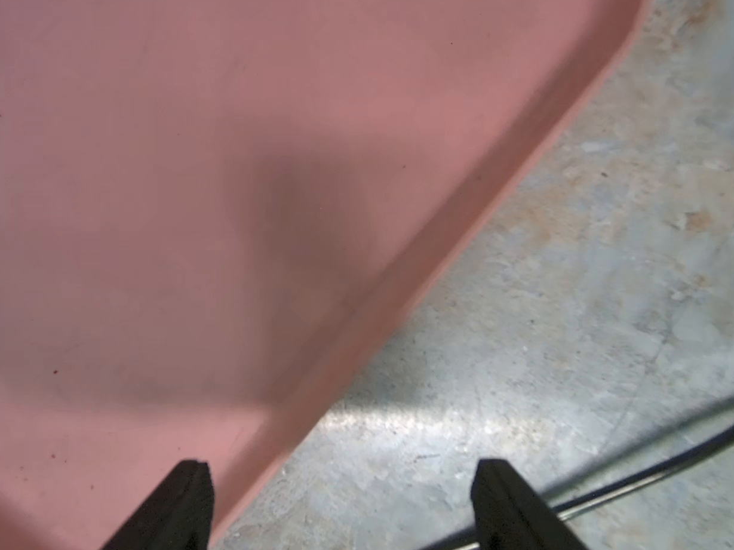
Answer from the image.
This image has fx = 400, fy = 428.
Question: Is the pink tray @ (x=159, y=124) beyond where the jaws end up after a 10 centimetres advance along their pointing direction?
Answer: No

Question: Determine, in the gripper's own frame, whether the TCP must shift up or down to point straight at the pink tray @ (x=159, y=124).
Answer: Up

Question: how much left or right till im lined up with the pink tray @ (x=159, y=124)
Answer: 6 centimetres to the left

